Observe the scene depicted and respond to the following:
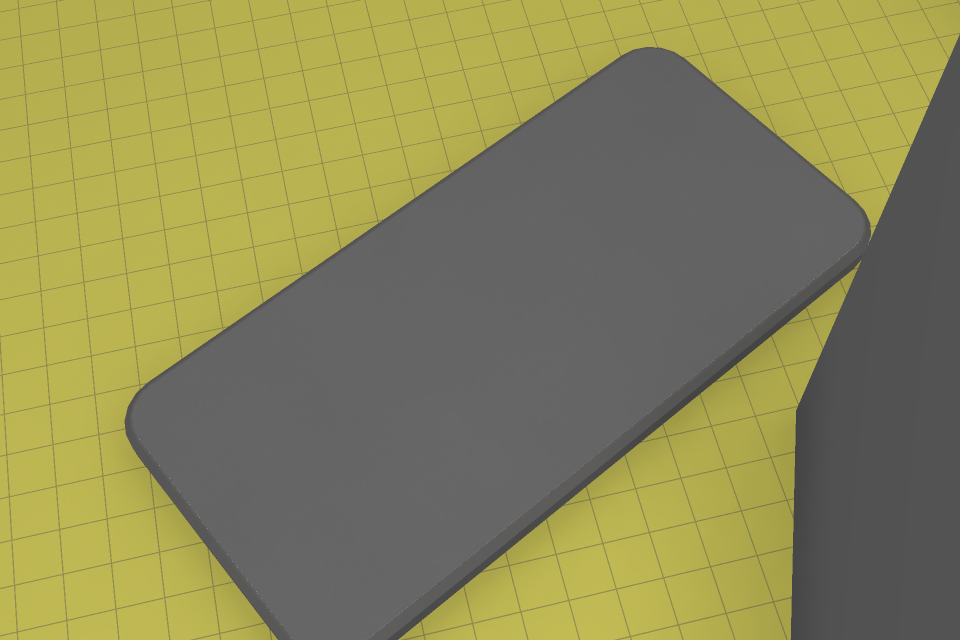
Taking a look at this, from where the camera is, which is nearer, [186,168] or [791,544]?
[791,544]

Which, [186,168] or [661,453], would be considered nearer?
[661,453]

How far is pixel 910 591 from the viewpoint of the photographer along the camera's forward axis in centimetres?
16.9

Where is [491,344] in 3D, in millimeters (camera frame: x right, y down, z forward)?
(2, 5, 279)

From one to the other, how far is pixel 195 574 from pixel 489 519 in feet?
0.200

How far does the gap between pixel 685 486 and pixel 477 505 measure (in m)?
0.044

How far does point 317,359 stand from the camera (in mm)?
278

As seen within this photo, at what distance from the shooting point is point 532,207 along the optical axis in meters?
0.296

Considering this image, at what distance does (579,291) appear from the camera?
284 millimetres

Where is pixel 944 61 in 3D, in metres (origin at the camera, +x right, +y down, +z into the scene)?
(0.116, -0.064, 0.324)

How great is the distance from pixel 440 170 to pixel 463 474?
82 millimetres

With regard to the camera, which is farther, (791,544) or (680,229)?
(680,229)

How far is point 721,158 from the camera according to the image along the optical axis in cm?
30.1

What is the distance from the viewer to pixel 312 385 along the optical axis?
0.902 ft

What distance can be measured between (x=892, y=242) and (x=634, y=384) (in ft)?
0.268

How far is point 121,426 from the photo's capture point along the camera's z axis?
280 millimetres

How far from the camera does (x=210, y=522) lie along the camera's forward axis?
0.854 feet
